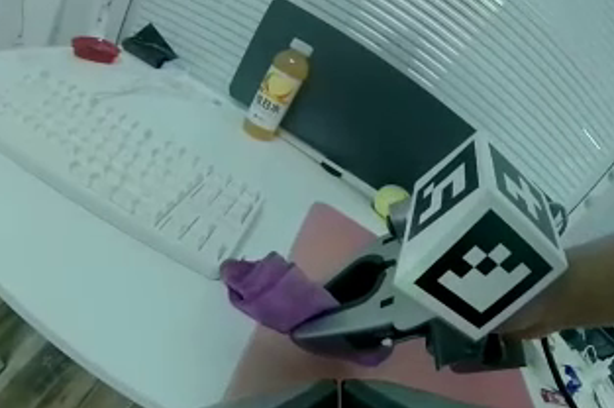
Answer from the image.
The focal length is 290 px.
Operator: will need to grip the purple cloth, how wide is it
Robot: 5.2 cm.
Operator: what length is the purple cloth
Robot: 7.6 cm.
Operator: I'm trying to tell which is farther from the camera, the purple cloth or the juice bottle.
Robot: The juice bottle.
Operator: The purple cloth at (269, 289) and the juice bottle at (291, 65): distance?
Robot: 43.2 cm.
